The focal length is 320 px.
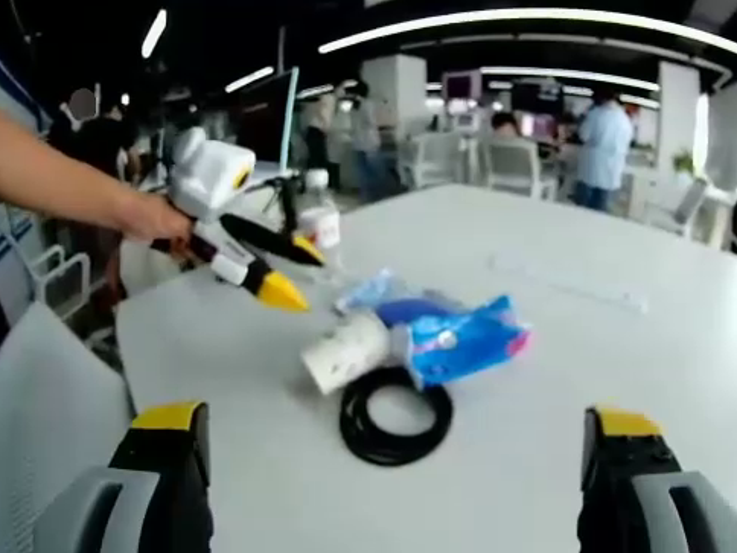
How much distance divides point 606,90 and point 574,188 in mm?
885

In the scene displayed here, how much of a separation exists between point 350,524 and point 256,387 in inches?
7.21

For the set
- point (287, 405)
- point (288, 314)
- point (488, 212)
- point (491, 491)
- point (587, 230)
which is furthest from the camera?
point (488, 212)

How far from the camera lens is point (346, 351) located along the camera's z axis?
0.966 ft

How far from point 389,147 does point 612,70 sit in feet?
14.139

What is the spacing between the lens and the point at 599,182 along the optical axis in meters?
1.948

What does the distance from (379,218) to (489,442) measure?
65.1cm

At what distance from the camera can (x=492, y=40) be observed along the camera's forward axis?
3983 mm

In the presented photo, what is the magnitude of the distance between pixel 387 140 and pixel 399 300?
3.427m

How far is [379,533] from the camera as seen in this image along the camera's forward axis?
179 millimetres

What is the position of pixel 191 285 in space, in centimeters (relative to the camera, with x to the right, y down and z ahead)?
(-33.6, 1.9, 54.5)

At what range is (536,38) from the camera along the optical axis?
3.485m

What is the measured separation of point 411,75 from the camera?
4405mm

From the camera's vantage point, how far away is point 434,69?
15.495 ft

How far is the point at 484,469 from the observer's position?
0.719ft

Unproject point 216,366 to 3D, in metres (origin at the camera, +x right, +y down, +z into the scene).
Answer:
(-0.185, 0.109, 0.353)

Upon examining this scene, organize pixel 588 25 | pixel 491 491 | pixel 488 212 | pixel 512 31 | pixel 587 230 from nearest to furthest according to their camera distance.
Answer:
pixel 491 491 < pixel 587 230 < pixel 488 212 < pixel 588 25 < pixel 512 31

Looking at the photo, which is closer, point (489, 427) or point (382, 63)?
point (489, 427)

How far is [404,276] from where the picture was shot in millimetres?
532

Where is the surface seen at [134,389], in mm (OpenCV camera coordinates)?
(-294, 141, 307)

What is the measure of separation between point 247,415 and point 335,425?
92mm

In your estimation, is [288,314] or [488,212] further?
[488,212]

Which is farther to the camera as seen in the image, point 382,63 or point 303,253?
point 382,63
